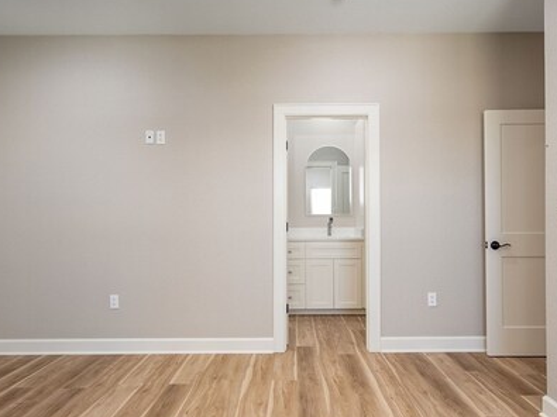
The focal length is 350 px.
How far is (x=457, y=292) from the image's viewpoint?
111 inches

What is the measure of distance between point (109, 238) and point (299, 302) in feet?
6.83

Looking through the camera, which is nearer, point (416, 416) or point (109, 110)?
point (416, 416)

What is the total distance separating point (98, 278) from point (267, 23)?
247 centimetres

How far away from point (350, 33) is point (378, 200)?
1.40 m

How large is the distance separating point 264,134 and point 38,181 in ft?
6.27

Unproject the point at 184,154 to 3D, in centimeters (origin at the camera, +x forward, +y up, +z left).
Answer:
(298, 45, 78)

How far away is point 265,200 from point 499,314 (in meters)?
2.08

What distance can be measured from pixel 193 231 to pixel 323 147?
227cm

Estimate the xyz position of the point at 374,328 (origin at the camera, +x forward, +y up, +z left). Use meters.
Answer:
(2.84, -0.99, -0.79)

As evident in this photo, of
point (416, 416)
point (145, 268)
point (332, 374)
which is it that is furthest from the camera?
point (145, 268)

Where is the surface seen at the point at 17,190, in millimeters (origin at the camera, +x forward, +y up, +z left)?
(3050, 144, 2157)

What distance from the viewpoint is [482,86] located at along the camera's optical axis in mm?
2851

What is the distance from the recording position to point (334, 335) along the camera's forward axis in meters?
3.28

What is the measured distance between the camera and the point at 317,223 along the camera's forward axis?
177 inches

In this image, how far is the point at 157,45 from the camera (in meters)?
3.01

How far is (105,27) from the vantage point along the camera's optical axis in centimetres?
290

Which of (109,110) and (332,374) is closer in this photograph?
(332,374)

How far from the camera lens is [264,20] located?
2751 mm

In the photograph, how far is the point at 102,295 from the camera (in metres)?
2.98

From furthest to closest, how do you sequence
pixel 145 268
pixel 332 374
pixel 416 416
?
pixel 145 268 > pixel 332 374 > pixel 416 416

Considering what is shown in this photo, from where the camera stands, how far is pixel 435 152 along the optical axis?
2877 mm

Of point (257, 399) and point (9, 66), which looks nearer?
point (257, 399)
